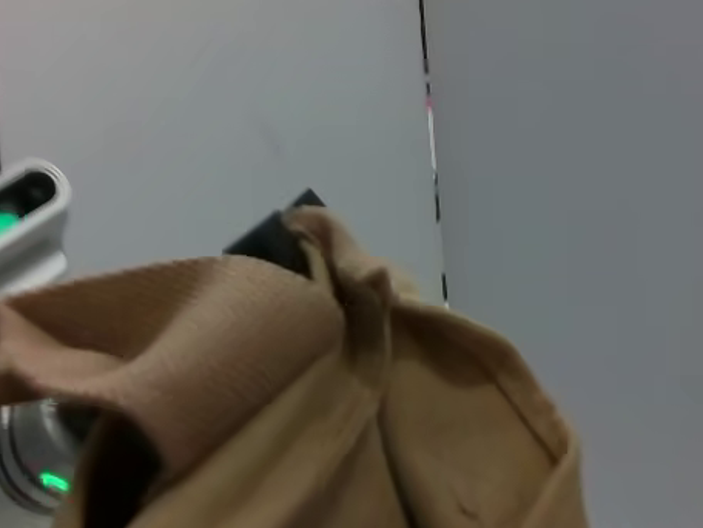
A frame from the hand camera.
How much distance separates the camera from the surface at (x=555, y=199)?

Maybe 768 mm.

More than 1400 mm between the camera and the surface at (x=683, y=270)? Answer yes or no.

No

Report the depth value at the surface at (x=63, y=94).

I'd estimate 792 mm.

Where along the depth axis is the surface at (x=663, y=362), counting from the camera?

679 mm from the camera.

